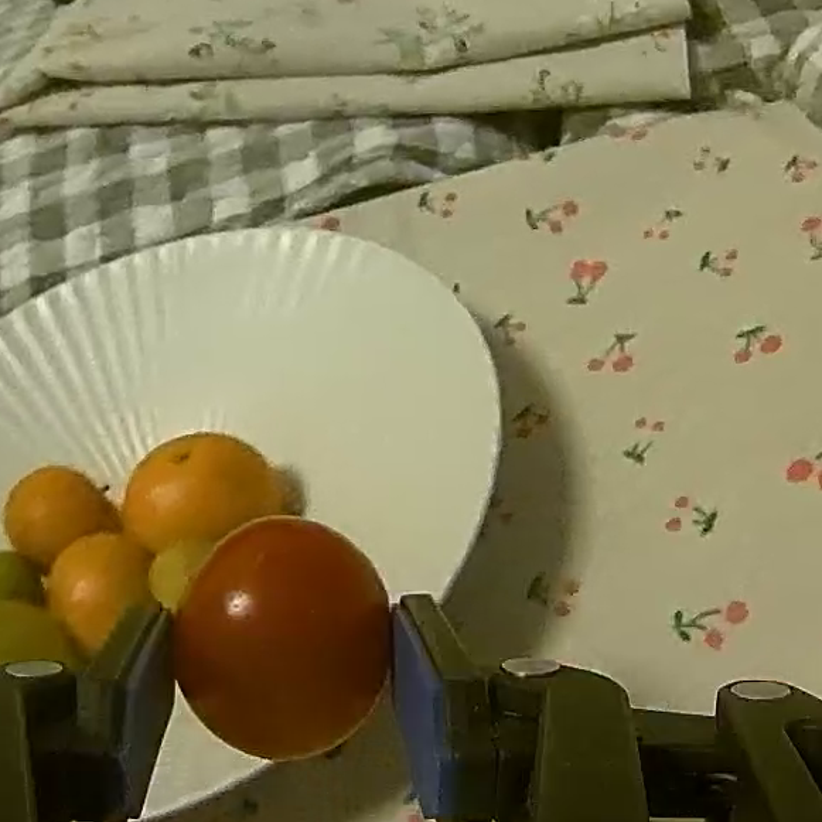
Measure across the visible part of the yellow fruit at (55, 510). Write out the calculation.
Physical size ≈ 3.1 cm
Edges: (6, 537), (99, 487)
Apparent size = √((99 − 6)² + (537 − 487)²) = 106 px
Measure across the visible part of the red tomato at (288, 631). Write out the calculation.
Physical size ≈ 3.1 cm
Edges: (232, 744), (337, 534)
Apparent size = √((337 − 232)² + (744 − 534)²) = 235 px
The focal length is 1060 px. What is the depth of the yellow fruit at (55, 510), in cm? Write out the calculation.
Distance from the camera = focal length × physical size / apparent size = 1060 × 3.1 / 106 = 31.0 cm
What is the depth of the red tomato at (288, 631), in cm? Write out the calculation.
Distance from the camera = focal length × physical size / apparent size = 1060 × 3.1 / 235 = 14.0 cm
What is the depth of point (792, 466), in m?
0.24
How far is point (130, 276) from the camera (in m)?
0.36
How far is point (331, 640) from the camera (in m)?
0.13
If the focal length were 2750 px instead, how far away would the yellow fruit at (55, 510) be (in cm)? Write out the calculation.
Distance from the camera = focal length × physical size / apparent size = 2750 × 3.1 / 106 = 80.4 cm
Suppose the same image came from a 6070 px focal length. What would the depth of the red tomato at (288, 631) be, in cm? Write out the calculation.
Distance from the camera = focal length × physical size / apparent size = 6070 × 3.1 / 235 = 80.1 cm
